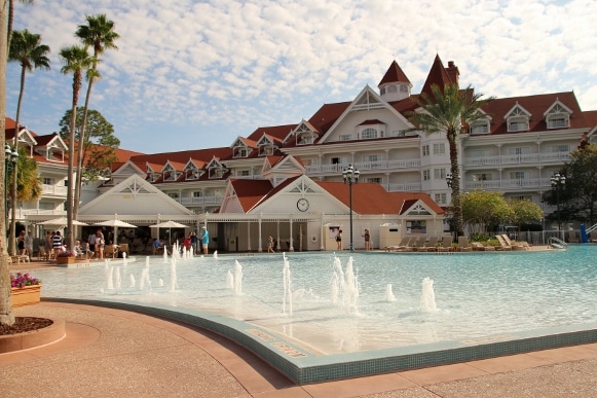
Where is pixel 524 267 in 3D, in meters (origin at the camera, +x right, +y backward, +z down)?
(9.22, -20.65, 2.81)

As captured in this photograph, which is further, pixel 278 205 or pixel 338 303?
pixel 278 205

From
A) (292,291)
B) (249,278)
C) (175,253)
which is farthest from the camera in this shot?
(175,253)

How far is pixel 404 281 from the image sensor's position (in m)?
16.4

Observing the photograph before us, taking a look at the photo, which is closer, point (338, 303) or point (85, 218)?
point (338, 303)

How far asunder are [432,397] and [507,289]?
10089 millimetres

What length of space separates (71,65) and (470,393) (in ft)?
101

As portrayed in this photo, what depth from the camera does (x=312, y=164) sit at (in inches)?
2289

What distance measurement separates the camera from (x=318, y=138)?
58.5 m

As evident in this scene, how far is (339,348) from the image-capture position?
23.9ft

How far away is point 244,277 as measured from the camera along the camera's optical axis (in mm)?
18638

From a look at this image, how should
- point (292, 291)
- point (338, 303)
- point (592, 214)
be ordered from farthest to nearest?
1. point (592, 214)
2. point (292, 291)
3. point (338, 303)

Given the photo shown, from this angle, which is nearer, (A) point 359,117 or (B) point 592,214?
(B) point 592,214

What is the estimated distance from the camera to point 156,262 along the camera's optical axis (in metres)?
27.3

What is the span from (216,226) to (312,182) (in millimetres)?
10849

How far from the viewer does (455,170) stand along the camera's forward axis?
110ft

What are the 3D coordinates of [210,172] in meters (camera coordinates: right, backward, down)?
(-10.83, -62.17, -3.28)

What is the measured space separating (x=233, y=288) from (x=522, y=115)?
47.2 meters

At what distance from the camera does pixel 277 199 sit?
38255 mm

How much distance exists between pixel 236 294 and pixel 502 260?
1616 centimetres

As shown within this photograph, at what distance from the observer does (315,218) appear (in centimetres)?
3827

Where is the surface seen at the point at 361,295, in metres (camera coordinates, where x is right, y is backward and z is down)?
(1.63, -13.14, 2.51)

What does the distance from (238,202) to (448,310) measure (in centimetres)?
2915
